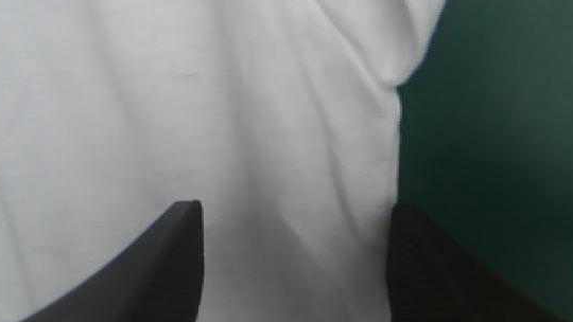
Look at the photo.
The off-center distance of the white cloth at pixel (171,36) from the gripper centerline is 0.032 meters left.
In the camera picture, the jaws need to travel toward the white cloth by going up.
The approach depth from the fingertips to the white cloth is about 0.030 meters.
